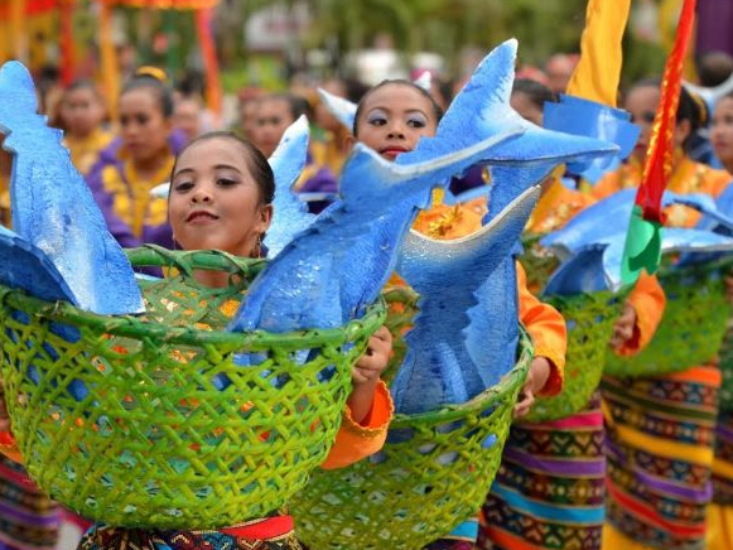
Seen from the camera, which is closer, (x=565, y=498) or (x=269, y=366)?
(x=269, y=366)

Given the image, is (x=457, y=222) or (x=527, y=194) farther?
(x=457, y=222)

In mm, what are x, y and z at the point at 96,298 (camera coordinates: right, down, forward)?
(-435, 38, 4170)

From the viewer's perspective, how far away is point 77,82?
11.0m

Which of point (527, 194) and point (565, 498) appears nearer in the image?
point (527, 194)

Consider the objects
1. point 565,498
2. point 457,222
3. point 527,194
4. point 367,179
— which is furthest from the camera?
point 565,498

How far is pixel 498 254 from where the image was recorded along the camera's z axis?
515cm

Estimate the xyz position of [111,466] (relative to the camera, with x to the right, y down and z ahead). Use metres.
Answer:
(-0.39, 0.30, 4.01)

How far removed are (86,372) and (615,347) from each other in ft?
11.2

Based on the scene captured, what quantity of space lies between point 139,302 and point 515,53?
3.77 ft

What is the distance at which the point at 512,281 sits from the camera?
17.9ft

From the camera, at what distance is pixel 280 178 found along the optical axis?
5.71 m

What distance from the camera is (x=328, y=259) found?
13.7ft

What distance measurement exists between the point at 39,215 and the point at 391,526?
120 centimetres

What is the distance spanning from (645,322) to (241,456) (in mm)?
3220

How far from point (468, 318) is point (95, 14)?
3466cm

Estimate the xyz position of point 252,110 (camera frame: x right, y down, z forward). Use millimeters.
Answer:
(-500, -724, 11402)

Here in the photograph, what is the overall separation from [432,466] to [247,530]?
2.08 feet

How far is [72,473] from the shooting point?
4099mm

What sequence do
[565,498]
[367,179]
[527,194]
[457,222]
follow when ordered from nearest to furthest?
[367,179] < [527,194] < [457,222] < [565,498]

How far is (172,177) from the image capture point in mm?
5146

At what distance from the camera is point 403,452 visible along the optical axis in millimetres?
5092

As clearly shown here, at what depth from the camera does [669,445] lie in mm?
8412
